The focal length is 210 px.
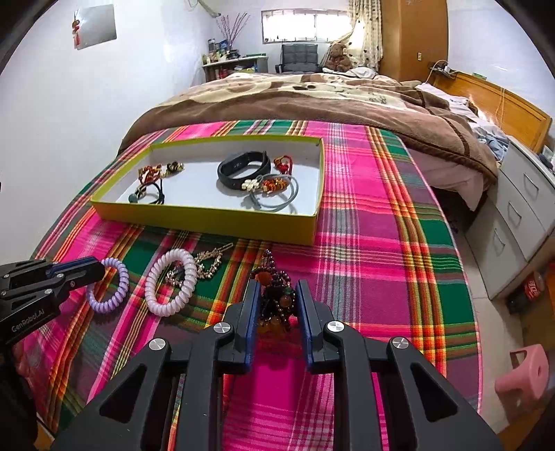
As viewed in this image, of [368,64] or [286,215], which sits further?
[368,64]

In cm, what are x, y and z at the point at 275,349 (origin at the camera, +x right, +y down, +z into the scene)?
(0.0, 7.3, 11.9)

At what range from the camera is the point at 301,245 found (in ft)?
0.571

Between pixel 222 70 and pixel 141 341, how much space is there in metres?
2.981

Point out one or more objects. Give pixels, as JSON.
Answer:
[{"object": "beaded bracelet", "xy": [274, 295]}]

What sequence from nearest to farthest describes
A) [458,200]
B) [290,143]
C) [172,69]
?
[290,143]
[458,200]
[172,69]

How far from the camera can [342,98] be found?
777 mm

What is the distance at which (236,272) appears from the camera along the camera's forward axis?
0.160 m

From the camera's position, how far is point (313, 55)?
6.312 ft

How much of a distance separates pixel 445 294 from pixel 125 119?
197.6 cm

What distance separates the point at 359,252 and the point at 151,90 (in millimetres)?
2143

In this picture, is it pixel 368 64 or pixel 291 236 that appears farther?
pixel 368 64

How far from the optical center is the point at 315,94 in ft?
2.588

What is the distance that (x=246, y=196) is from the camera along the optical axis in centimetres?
21.9

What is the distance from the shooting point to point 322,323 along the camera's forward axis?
0.078 m

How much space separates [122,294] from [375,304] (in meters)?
0.197

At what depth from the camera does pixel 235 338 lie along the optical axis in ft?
0.231

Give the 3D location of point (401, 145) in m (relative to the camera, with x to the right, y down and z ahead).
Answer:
(0.221, -0.154, 0.307)
